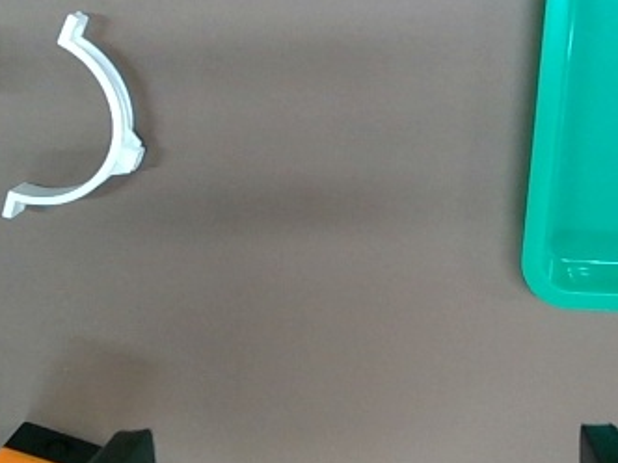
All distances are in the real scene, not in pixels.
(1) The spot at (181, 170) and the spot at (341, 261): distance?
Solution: Approx. 13.2 centimeters
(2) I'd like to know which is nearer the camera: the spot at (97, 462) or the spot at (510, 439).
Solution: The spot at (97, 462)
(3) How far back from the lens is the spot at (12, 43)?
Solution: Approx. 51.4 centimeters
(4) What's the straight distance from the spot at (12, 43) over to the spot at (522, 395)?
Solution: Approx. 44.9 centimeters
